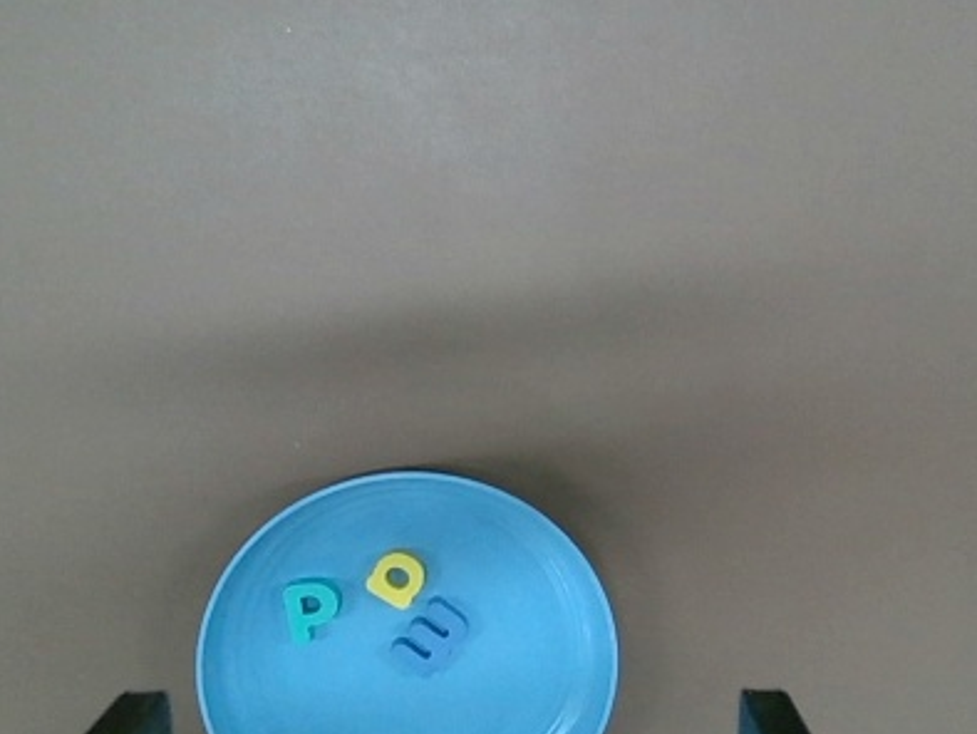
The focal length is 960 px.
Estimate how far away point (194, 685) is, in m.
0.47
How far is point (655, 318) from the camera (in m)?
0.46
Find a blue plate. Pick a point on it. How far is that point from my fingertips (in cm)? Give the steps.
Where the fingertips would meet: at (458, 711), depth ≈ 16.4 cm
Blue plate: at (415, 732), depth ≈ 47.7 cm
Forward = object depth - fingertip depth = 47.7 - 16.4 = 31.3 cm
Right of the fingertips ≈ -4.1 cm
Down from the fingertips ≈ 12.9 cm
Straight-line distance = sqrt(forward^2 + right^2 + down^2) = sqrt(31.3^2 + (-4.1)^2 + 12.9^2) = 34.1 cm
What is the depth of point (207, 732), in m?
0.44
